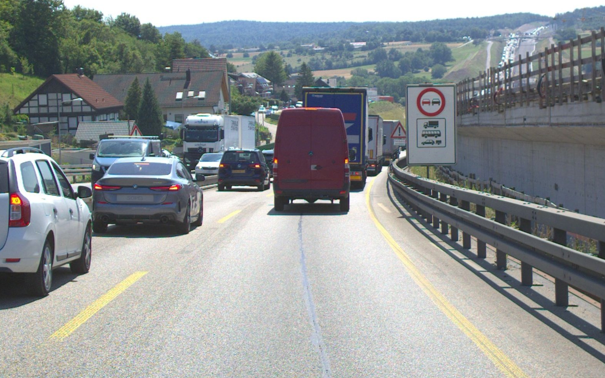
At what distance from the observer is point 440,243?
22191mm

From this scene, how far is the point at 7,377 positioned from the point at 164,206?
14.5m

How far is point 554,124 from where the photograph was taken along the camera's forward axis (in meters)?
40.5

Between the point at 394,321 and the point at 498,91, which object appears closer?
the point at 394,321

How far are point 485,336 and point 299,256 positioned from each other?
26.9 ft

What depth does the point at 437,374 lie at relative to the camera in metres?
9.42

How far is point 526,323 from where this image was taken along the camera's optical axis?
39.7 feet

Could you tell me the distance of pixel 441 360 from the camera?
998 cm

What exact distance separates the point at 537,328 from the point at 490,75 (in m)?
45.2

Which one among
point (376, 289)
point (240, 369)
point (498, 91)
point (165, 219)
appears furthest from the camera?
point (498, 91)

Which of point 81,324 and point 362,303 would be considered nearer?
point 81,324

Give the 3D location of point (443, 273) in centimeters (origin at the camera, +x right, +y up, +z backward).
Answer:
(179, -107, -1680)

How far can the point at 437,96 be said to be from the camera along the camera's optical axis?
3273 cm

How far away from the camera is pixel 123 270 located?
1677 cm

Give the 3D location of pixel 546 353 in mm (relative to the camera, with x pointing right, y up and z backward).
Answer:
(1909, -1279, -10373)

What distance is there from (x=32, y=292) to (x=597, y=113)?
76.1 ft

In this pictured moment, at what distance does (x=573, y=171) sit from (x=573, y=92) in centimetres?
738

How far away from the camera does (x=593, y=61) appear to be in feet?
110

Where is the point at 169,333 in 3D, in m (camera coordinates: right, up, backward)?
(-1.13, -1.21, -11.24)

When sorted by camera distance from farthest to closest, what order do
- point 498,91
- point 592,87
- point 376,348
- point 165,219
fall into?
point 498,91, point 592,87, point 165,219, point 376,348

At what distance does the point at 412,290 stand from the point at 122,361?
18.2 feet

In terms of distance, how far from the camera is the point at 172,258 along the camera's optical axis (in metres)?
18.9

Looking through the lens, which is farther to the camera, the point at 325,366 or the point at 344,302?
the point at 344,302
